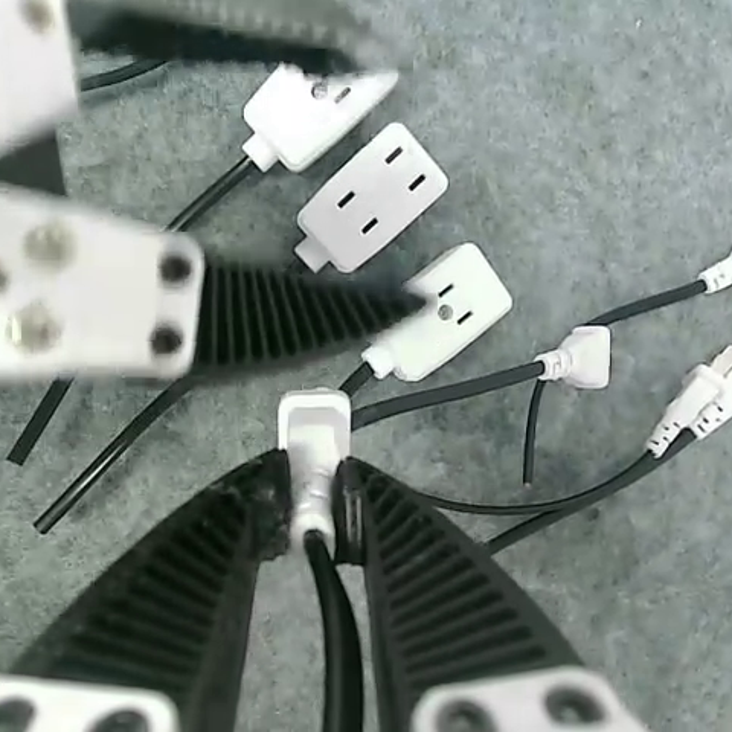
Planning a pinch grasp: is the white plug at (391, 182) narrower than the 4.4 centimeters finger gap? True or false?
True.
